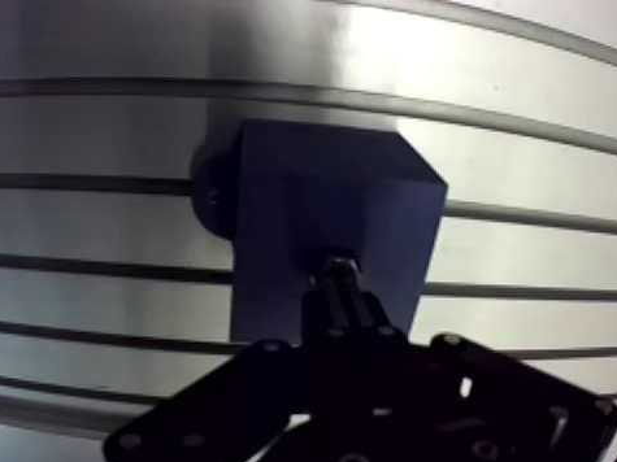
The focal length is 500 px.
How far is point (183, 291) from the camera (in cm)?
27.3
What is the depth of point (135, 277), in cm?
27.0
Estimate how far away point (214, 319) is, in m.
0.281
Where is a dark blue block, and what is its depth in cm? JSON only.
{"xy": [342, 192], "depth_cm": 16.9}
